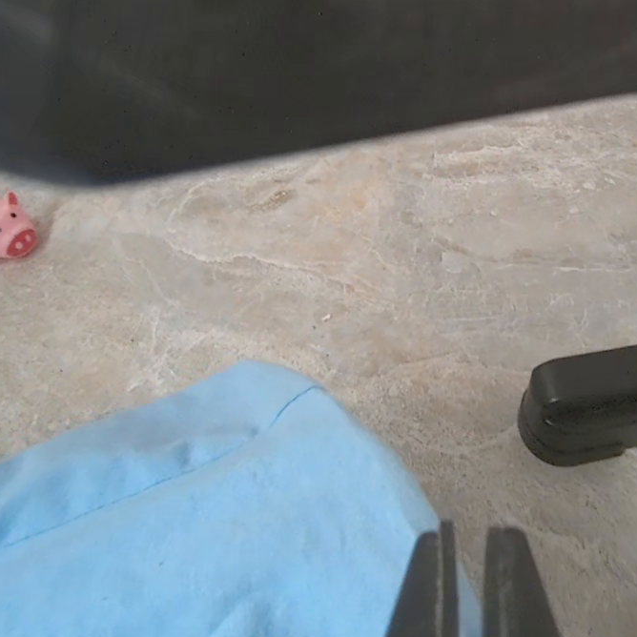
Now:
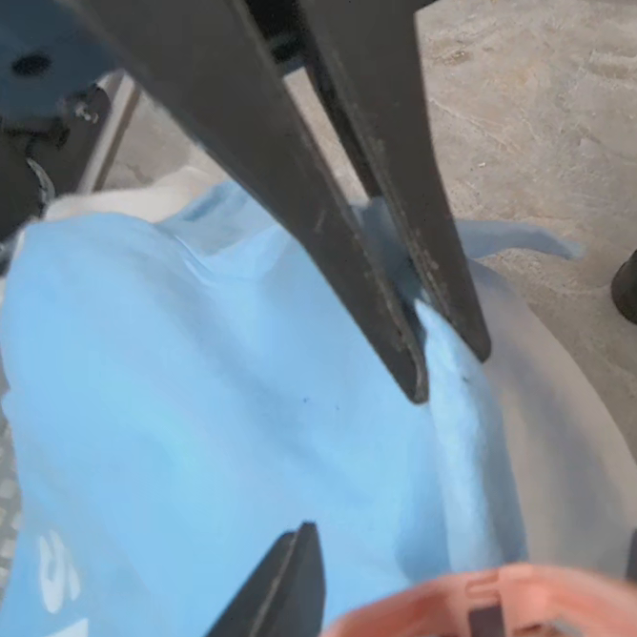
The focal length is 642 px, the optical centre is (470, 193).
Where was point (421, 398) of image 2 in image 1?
moved
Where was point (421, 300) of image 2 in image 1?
moved
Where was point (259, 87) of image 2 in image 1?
moved
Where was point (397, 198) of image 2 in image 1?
moved
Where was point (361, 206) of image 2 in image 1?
moved
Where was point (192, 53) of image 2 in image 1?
moved
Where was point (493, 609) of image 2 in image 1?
moved
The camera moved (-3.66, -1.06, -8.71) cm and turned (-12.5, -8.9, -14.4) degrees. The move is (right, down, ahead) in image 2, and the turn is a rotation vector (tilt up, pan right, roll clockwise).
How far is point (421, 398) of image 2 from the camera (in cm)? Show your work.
Same point in image 1: it moved, so can't triangulate
Depth ≈ 11.2 cm
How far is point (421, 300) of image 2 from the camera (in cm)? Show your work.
Same point in image 1: it moved, so can't triangulate
Depth ≈ 11.1 cm
